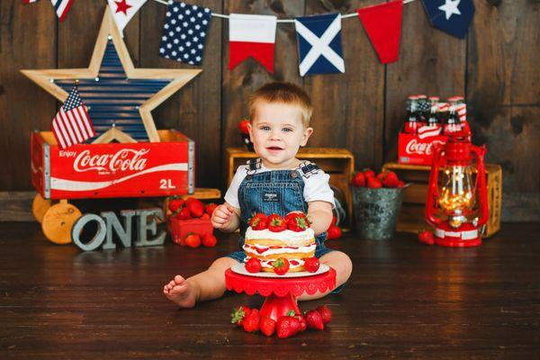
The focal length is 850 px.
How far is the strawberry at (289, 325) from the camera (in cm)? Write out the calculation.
Edges: (276, 327), (300, 327)
Real size ≈ 6.0 cm
Size in the image = 300 - 276 = 24 px
Depth = focal length · real size / size in the image = 850 · 6.0 / 24 = 212.5 cm
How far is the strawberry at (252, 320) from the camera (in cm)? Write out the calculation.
Edges: (251, 309), (251, 332)
Real size ≈ 5.9 cm
Size in the image = 332 - 309 = 23 px
Depth = focal length · real size / size in the image = 850 · 5.9 / 23 = 218.0 cm
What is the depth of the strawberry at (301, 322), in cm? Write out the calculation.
Edges: (298, 314), (304, 331)
Real size ≈ 4.4 cm
Size in the image = √((304 - 298)² + (331 - 314)²) = 18 px
Depth = focal length · real size / size in the image = 850 · 4.4 / 18 = 207.8 cm
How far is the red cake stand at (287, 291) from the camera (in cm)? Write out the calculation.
Edges: (226, 286), (335, 286)
Real size ≈ 27.4 cm
Size in the image = 335 - 226 = 109 px
Depth = focal length · real size / size in the image = 850 · 27.4 / 109 = 213.7 cm
